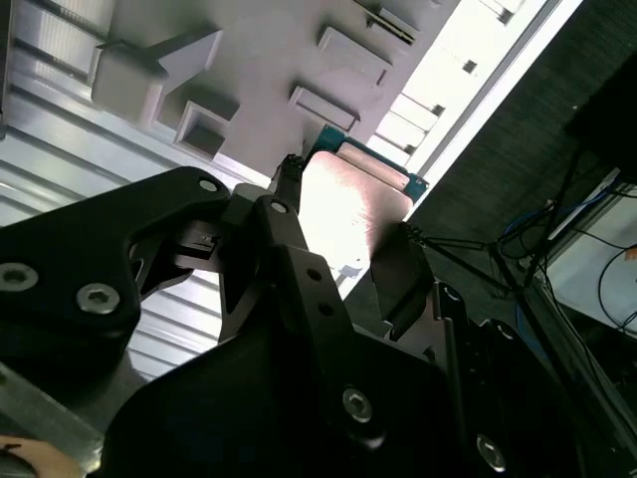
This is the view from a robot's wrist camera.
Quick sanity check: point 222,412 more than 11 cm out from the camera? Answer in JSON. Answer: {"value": false}
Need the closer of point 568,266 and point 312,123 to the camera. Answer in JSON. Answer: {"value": "point 312,123"}
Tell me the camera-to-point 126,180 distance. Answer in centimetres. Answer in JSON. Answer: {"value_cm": 37.5}
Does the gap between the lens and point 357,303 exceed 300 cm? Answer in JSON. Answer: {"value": false}
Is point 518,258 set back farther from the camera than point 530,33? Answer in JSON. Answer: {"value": true}
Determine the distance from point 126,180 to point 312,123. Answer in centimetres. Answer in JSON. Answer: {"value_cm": 18.7}
